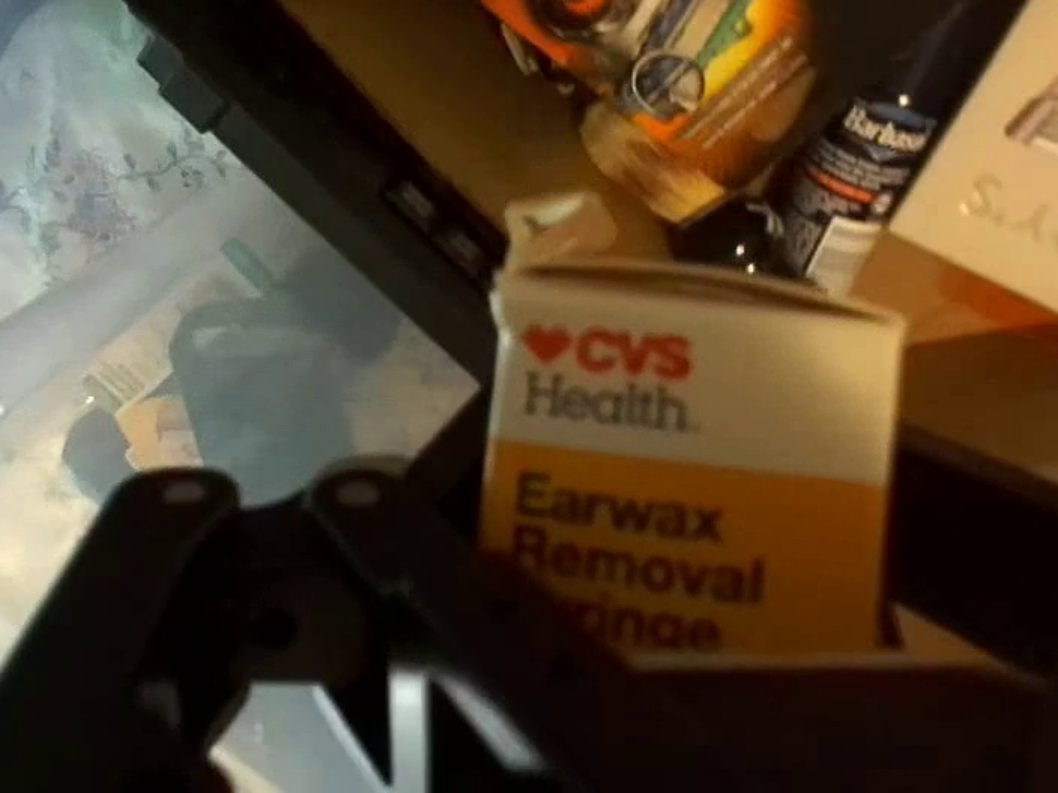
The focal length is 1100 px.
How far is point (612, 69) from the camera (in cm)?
33.9
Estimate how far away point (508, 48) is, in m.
0.363
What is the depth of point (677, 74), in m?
0.333
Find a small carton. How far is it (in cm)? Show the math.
Location: (674, 497)
Edges: (488, 446), (887, 476)
Apparent size = √((887 - 488)² + (476 - 446)²) = 400 px
True size ≈ 4.6 cm
Distance from the camera = focal length × true size / apparent size = 1100 × 4.6 / 400 = 12.7 cm
